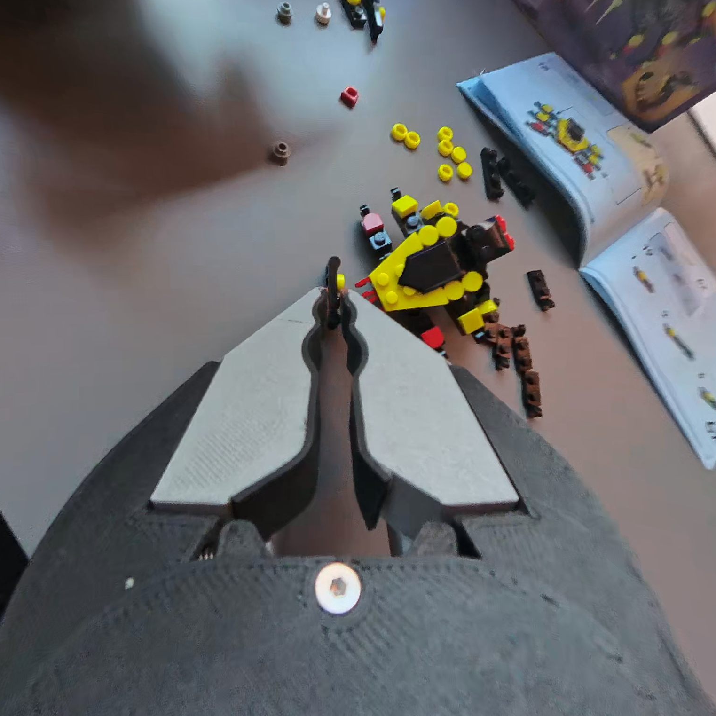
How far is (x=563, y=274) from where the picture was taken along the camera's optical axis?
0.711 feet

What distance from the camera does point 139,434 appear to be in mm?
75

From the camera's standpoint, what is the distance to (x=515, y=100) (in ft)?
0.706

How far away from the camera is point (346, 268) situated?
6.44 inches

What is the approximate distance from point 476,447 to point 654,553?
19.2 centimetres

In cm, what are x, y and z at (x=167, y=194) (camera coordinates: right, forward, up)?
(-7.5, 13.9, 6.4)

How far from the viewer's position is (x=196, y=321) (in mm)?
136

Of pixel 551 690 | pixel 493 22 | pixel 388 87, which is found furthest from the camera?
pixel 493 22

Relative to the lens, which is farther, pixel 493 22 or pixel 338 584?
pixel 493 22

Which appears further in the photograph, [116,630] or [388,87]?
[388,87]

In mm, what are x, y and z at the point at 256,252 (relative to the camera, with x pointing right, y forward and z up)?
(-42, 149, 44)

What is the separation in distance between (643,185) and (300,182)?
0.210 m

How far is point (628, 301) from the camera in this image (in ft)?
0.732

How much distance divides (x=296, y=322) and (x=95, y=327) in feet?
0.235

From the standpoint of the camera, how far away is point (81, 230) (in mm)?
125

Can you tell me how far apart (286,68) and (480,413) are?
183 mm

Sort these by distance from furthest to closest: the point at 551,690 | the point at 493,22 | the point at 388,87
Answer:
the point at 493,22, the point at 388,87, the point at 551,690

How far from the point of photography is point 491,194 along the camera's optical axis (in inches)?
7.96

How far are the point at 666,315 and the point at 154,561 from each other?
28.8cm

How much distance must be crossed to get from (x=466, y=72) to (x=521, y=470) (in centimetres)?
24.1

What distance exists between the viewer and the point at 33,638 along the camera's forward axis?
0.160 ft

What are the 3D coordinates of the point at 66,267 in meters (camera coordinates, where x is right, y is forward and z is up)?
(-0.100, 0.122, 0.031)

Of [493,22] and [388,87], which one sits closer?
[388,87]
